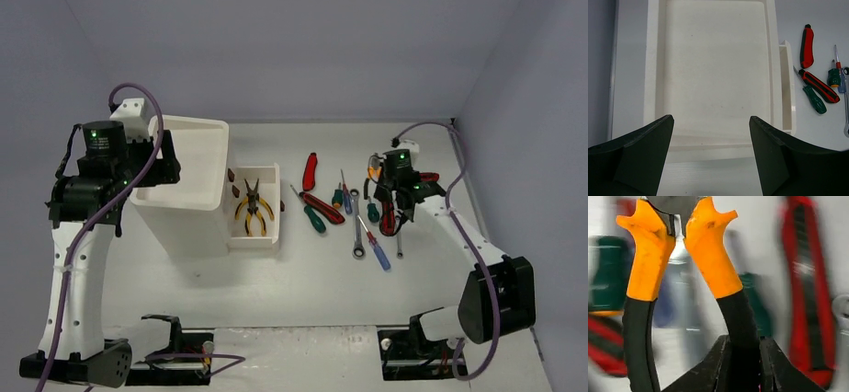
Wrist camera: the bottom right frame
Of the point at 691,289 and the point at 648,216, which one is farther from the camera?
A: the point at 691,289 B: the point at 648,216
A
Distance of the point at 643,299 from the lens?
A: 21.5 inches B: 10.4 inches C: 5.0 inches
C
Distance between the point at 641,258 and the point at 609,273 please
A: 4.0 inches B: 2.8 inches C: 5.8 inches
C
